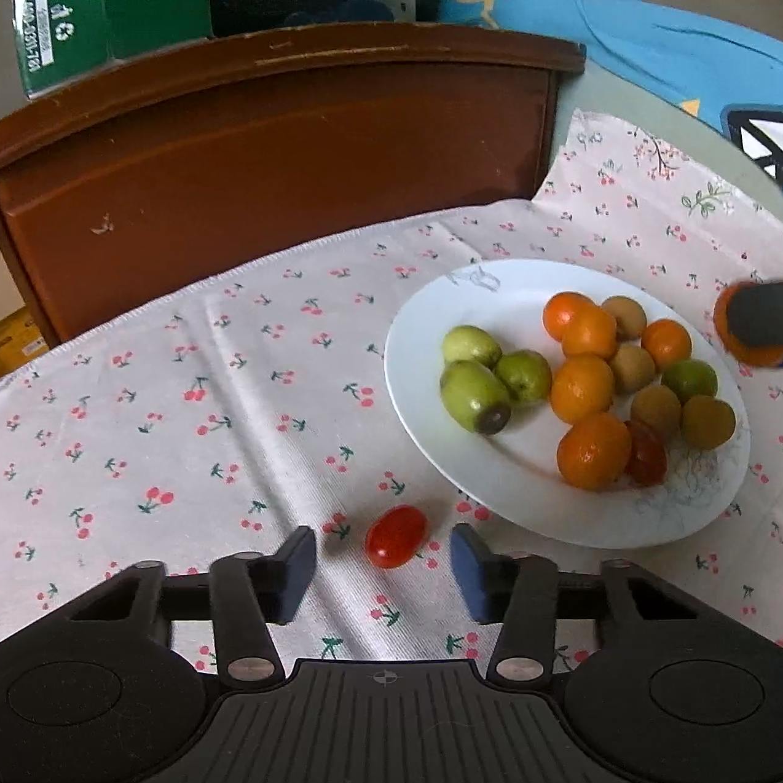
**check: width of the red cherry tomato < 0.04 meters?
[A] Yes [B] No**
A

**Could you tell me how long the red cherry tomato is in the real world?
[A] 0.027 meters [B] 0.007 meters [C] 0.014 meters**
A

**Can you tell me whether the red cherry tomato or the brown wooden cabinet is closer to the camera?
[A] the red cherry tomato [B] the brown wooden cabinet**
A

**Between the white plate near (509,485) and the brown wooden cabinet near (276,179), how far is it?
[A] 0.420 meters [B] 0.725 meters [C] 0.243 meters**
C

